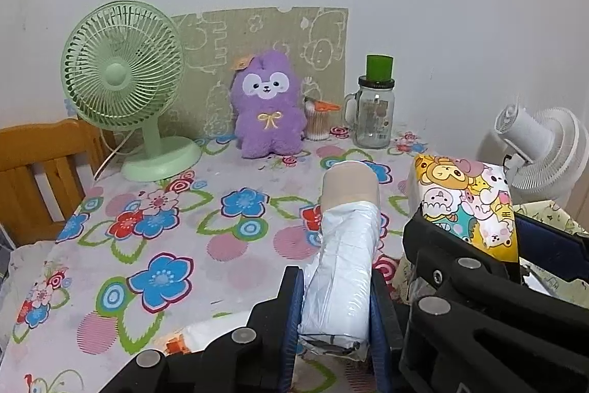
Drawing a vertical line through the purple plush toy, how many of the green lid and the purple plush toy lie strictly to its right in the picture: none or one? One
Held up as a printed transparency and seen from its printed side, which side of the green lid would the purple plush toy be on, right or left? Left
